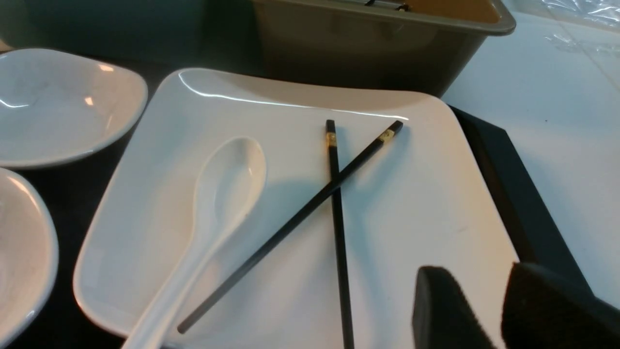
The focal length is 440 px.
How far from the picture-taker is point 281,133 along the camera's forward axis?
13.27 inches

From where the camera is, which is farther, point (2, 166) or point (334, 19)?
point (334, 19)

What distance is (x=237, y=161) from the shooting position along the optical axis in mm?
306

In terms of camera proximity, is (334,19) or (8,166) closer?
(8,166)

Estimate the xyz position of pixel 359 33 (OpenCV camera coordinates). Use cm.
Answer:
(3.1, -11.7, 34.7)

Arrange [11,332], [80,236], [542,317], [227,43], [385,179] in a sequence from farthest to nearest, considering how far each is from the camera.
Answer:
[227,43] → [385,179] → [80,236] → [11,332] → [542,317]

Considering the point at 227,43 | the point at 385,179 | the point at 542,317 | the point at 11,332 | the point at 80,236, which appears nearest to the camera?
the point at 542,317

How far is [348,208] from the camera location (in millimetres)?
289

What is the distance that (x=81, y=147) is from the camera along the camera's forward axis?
271 millimetres

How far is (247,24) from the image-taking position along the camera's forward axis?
348 mm

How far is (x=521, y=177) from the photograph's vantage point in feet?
1.042

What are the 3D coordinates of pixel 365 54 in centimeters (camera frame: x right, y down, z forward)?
(3.9, -10.7, 36.5)

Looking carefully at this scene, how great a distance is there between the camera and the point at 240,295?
0.233 metres

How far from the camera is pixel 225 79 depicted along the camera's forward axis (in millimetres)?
358

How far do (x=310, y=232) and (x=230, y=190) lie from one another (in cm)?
6.1

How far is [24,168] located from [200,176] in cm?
9.9

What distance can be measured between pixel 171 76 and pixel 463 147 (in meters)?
0.231

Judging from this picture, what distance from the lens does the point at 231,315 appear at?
224mm

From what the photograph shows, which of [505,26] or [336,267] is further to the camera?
[505,26]

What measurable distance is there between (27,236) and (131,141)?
0.092 m

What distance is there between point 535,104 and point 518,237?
21.6 cm

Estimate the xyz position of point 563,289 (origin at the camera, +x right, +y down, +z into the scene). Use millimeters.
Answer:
(51, 22, 93)

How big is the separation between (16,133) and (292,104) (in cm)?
19.6
